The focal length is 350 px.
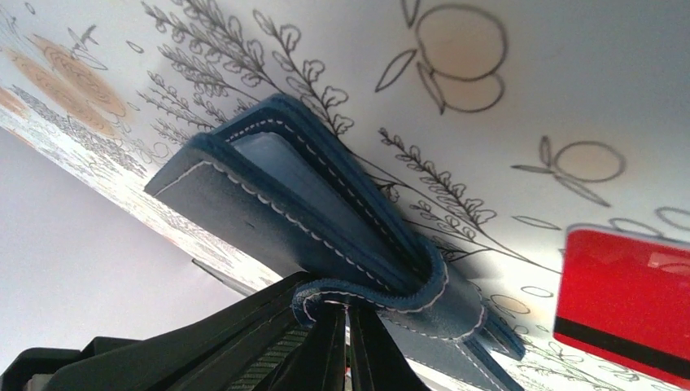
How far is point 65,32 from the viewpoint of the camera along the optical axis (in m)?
0.083

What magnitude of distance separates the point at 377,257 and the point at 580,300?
3.9 centimetres

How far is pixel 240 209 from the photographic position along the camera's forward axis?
0.241ft

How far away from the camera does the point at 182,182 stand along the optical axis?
0.076 meters

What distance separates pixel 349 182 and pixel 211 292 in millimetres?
671

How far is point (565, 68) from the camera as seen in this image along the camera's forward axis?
32mm

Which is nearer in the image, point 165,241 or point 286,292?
point 286,292

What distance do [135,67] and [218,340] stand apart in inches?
2.78

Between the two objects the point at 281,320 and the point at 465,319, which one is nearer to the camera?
the point at 465,319

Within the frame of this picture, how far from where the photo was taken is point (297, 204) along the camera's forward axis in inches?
2.45

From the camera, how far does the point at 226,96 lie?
0.227 feet

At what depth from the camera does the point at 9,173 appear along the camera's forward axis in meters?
0.411

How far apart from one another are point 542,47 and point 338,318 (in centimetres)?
6.9

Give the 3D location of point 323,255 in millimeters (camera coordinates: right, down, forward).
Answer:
(-5, 12, 74)

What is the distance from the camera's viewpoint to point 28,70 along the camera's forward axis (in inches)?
4.99

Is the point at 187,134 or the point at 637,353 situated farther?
the point at 187,134

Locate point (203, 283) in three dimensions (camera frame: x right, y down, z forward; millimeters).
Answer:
(-264, 156, 643)
